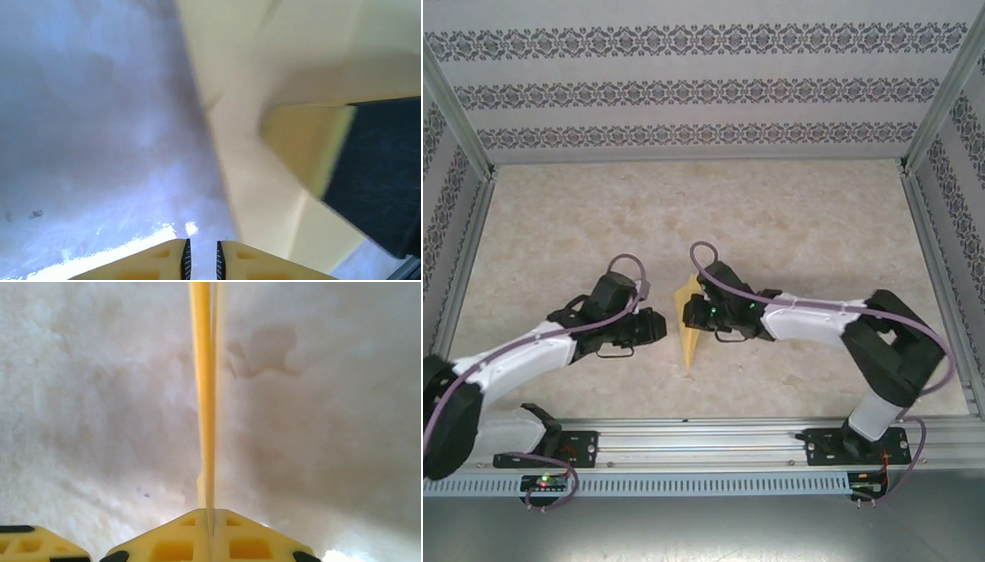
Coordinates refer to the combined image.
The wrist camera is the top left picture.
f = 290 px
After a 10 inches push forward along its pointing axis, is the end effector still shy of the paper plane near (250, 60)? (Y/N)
N.
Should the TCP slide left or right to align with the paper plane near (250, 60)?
Right.
